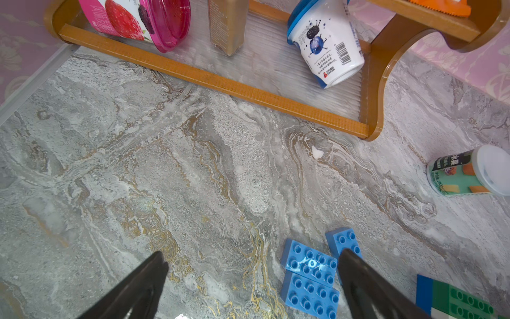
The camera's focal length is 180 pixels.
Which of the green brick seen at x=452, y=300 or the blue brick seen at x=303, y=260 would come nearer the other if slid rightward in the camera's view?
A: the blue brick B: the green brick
A

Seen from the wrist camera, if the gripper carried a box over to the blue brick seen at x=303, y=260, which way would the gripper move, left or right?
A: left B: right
B

